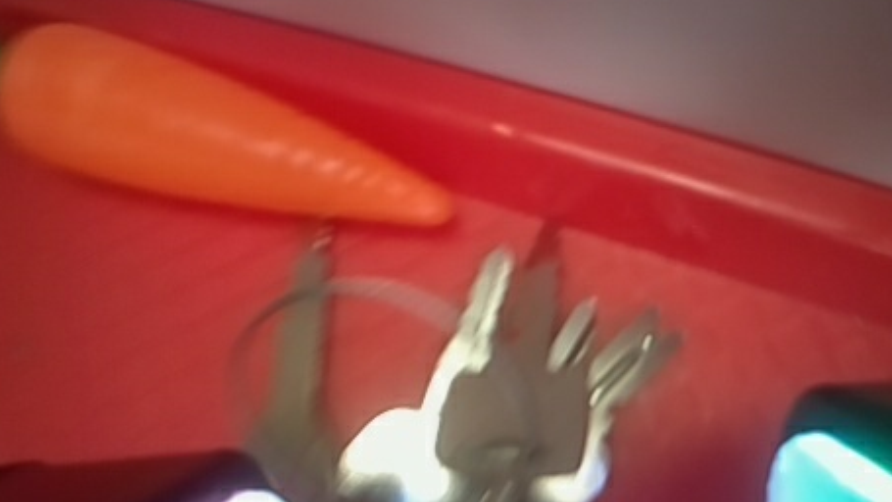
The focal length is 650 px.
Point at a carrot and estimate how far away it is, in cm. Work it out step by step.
Pixel: (99, 104)
Edges: (169, 196), (211, 71)
Apparent size = √((211 − 169)² + (196 − 71)²) = 132 px
Actual size ≈ 2.5 cm
Depth = focal length × actual size / apparent size = 650 × 2.5 / 132 = 12.3 cm
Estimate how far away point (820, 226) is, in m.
0.108
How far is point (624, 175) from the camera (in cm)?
11.5
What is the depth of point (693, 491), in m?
0.109
